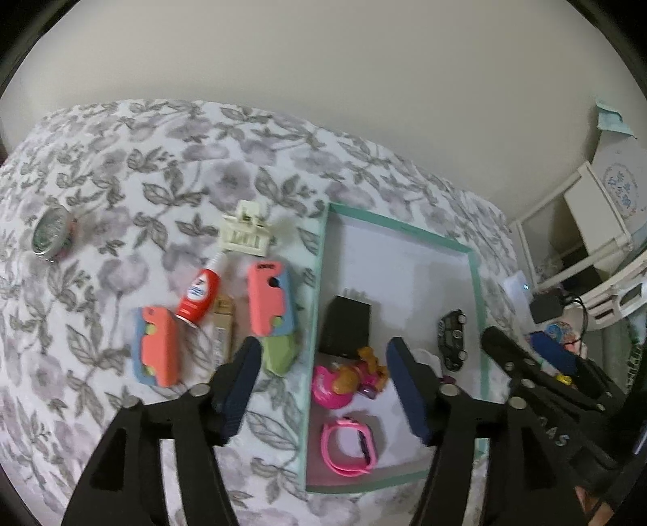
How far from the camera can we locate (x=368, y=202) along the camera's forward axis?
0.329 m

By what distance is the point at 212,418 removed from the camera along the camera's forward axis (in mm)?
65

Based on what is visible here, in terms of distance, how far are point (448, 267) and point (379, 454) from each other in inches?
10.41

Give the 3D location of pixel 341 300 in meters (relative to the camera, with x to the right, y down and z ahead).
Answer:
(0.018, 0.021, 0.231)

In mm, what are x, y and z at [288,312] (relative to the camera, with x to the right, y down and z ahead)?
(-30, 31, 222)

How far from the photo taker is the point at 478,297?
0.976ft

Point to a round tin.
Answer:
(51, 235)

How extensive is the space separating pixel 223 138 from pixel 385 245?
0.922 feet

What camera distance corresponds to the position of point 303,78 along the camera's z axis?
0.313 m

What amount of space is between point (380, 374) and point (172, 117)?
0.478 metres

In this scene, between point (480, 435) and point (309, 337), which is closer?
point (480, 435)

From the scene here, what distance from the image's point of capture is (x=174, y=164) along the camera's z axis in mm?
265

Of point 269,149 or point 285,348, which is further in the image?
point 269,149

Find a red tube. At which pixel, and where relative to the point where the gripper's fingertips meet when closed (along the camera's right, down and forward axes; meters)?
(200,293), offset (-0.108, -0.021, 0.071)

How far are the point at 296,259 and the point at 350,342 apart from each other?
0.106m

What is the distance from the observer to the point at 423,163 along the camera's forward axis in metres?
0.424

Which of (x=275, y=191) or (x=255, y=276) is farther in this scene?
(x=275, y=191)

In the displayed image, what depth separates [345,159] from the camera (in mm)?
354

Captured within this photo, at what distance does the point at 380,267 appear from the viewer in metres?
0.291

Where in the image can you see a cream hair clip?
(247, 233)
